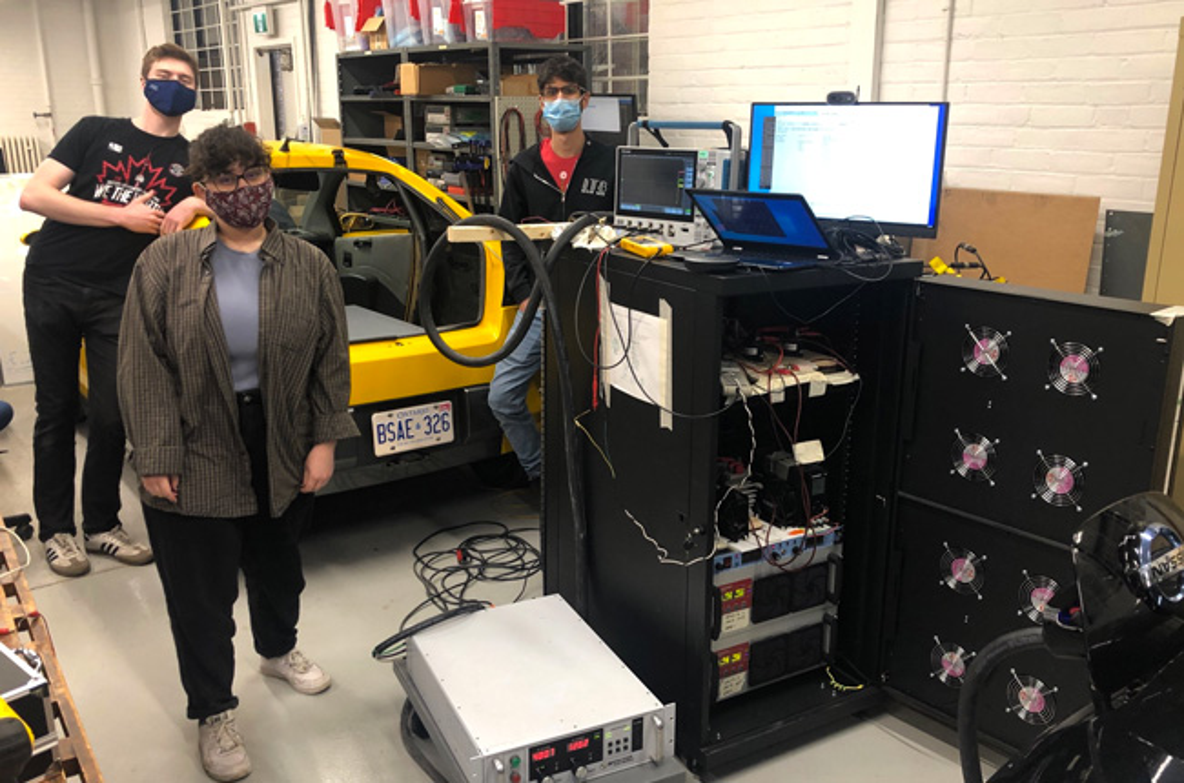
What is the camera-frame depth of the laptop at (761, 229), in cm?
229.5
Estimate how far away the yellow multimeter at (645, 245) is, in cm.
243.0
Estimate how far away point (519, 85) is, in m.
5.969
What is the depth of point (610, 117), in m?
5.324
